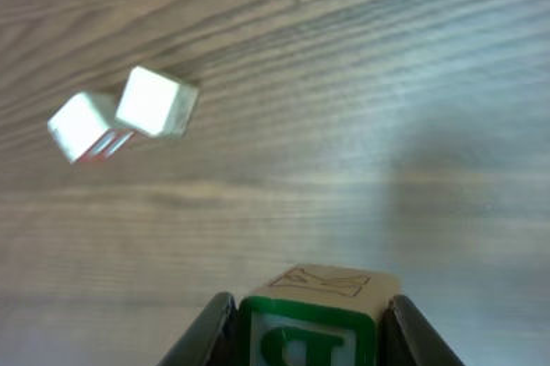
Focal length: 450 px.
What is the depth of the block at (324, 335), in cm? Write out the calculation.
Actual size ~ 2.7 cm
Edge pixels: (239, 335), (377, 335)
Apparent size = 377 - 239 = 138 px
Depth = focal length * actual size / apparent size = 450 * 2.7 / 138 = 8.8 cm
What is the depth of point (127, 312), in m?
0.300
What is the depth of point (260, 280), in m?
0.275
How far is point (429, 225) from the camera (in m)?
0.248
